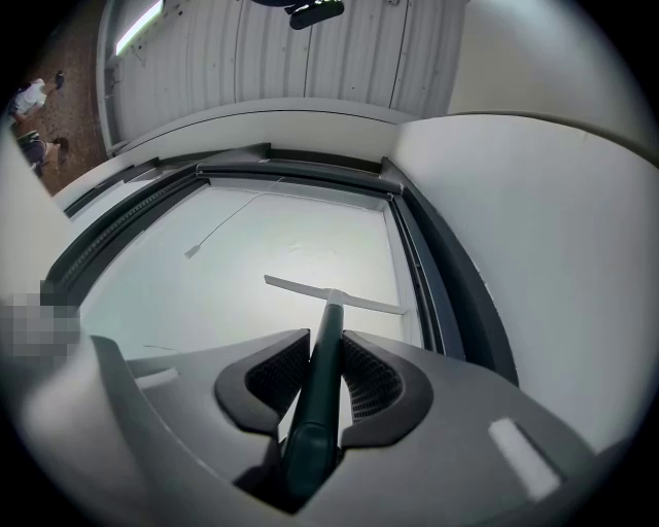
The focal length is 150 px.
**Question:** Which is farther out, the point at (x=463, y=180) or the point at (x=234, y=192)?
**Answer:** The point at (x=234, y=192)

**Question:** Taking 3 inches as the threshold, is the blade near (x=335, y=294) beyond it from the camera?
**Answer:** Yes

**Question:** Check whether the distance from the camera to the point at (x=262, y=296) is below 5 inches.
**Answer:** No

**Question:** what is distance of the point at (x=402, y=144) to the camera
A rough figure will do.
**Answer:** 27 inches

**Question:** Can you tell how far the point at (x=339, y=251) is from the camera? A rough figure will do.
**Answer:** 14 inches

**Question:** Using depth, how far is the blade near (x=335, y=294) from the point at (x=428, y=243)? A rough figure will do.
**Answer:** 9 inches

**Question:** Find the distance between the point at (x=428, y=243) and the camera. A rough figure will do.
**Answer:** 11 inches

